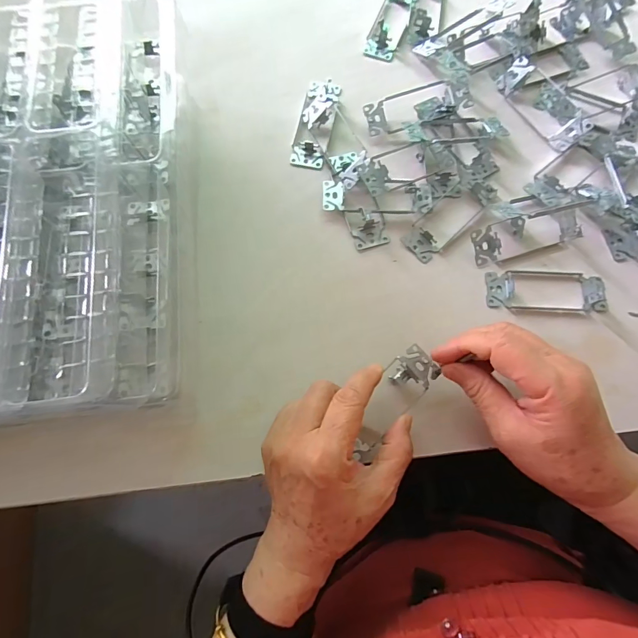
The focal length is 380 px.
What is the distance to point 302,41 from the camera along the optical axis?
428 mm

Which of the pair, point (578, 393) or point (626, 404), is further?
point (626, 404)

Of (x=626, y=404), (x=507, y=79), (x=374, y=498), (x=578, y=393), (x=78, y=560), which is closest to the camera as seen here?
(x=578, y=393)

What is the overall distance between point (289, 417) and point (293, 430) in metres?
0.01

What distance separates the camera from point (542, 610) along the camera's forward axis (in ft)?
0.86

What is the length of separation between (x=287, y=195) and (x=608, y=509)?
349mm

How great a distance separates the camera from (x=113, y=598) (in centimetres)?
107.5

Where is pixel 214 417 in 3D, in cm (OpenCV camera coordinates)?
(-8.8, 8.3, 32.3)

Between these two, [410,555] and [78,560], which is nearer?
[410,555]

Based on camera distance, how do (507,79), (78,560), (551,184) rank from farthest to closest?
1. (78,560)
2. (507,79)
3. (551,184)

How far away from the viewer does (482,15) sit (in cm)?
41.2

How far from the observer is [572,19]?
42.6 cm

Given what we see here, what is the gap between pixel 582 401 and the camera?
0.23 meters

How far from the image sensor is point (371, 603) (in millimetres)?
317

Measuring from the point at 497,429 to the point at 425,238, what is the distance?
0.597 feet

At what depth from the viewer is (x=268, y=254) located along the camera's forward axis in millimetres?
355

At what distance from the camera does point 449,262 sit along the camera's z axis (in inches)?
14.09

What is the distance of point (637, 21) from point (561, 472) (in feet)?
1.72

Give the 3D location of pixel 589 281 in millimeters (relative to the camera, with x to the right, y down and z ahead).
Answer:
(246, -34, 349)

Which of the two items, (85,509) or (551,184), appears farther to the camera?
(85,509)

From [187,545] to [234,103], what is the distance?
889 millimetres

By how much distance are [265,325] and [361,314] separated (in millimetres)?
88

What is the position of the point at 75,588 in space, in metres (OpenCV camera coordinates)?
(-0.645, 0.716, 1.016)
